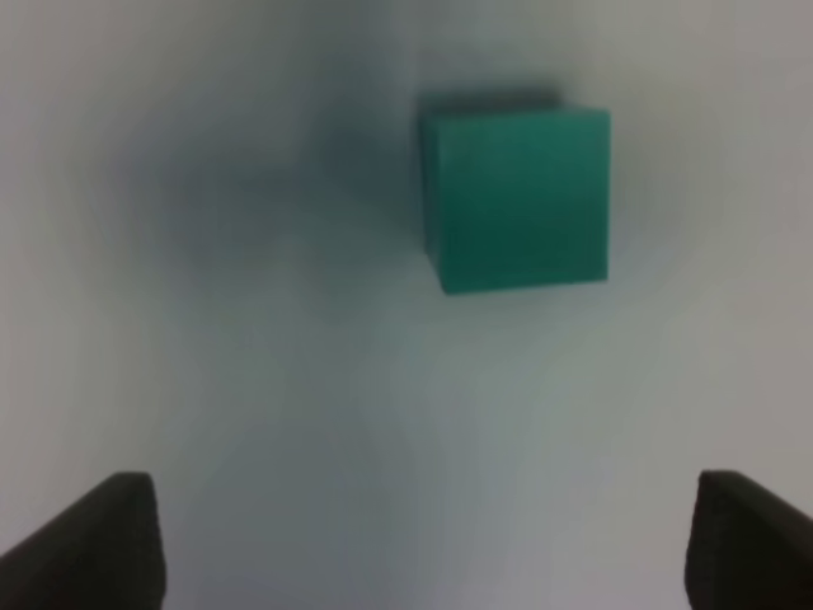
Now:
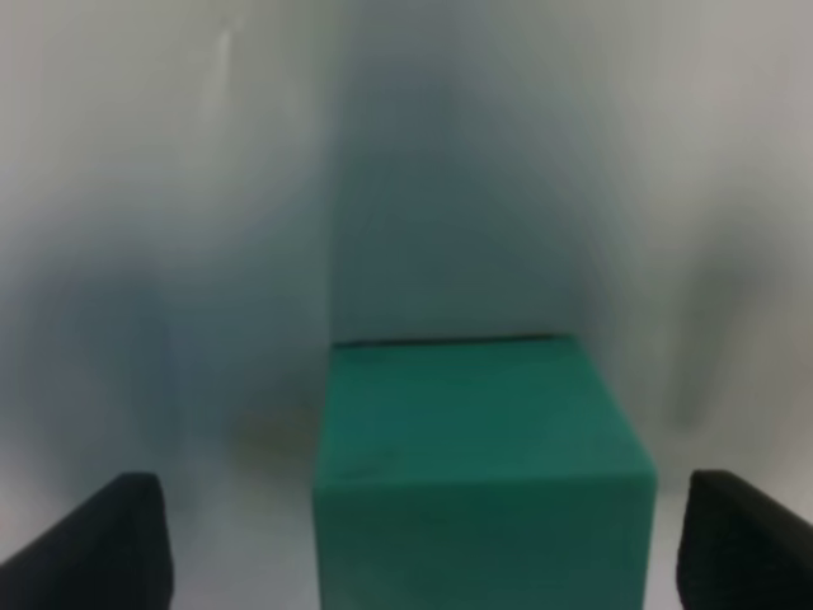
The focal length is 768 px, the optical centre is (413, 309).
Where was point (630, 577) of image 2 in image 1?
on the gripper
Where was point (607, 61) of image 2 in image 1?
out of view
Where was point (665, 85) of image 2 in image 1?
out of view
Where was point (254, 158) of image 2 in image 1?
out of view
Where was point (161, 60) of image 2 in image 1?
out of view
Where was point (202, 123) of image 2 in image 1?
out of view
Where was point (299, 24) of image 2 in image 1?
out of view
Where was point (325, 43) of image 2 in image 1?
out of view
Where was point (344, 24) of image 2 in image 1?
out of view
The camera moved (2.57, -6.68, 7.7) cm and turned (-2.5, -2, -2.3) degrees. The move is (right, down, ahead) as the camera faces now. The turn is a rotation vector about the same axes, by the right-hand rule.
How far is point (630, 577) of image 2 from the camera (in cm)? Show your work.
Same point in image 1: it moves with the camera, so can't triangulate
Depth ≈ 8.9 cm
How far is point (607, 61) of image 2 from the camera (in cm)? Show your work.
Same point in image 1: out of view, so can't triangulate
Depth ≈ 10.2 cm
